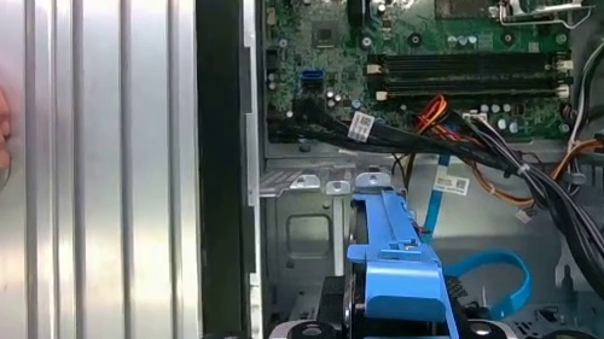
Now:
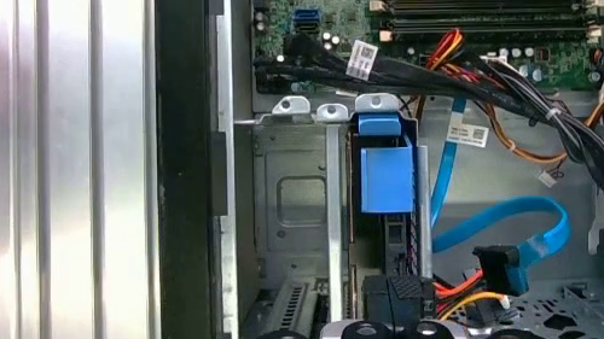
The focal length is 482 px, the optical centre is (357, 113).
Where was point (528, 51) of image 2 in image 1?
[506, 107]
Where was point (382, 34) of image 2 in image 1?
[378, 94]
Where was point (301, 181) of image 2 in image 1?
[307, 218]
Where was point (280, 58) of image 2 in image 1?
[290, 114]
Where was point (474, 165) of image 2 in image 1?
[458, 205]
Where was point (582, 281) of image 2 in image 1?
[554, 305]
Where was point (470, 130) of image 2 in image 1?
[454, 181]
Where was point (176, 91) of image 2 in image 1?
[215, 175]
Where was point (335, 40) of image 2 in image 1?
[337, 97]
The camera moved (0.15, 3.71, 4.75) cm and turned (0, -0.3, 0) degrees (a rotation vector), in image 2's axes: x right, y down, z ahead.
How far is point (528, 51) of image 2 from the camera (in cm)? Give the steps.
Match in image 1: (506, 107)
Lens distortion: small
Without the rotation = (506, 107) rotated by (0, 0.3, 0) degrees = (509, 107)
Shift in y = 107 − 51 = 56 px
Pixels from centre = 107 − 113 = -6 px
Depth = (focal length × move down − pixels from centre × move ahead) / shift = (482 × 3.71 − (-6) × 4.75) / 56 = (1788.22 − (-28.5)) / 56 = 1816.72 / 56 = 32.4 cm
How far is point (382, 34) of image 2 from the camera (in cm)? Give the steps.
Match in image 1: (378, 94)
Lens distortion: small
Without the rotation = (378, 94) rotated by (0, 0.3, 0) degrees = (381, 94)
Shift in y = 94 − 34 = 60 px
Pixels from centre = 94 − 113 = -19 px
Depth = (focal length × move down − pixels from centre × move ahead) / shift = (482 × 3.71 − (-19) × 4.75) / 60 = (1788.22 − (-90.25)) / 60 = 1878.47 / 60 = 31.3 cm
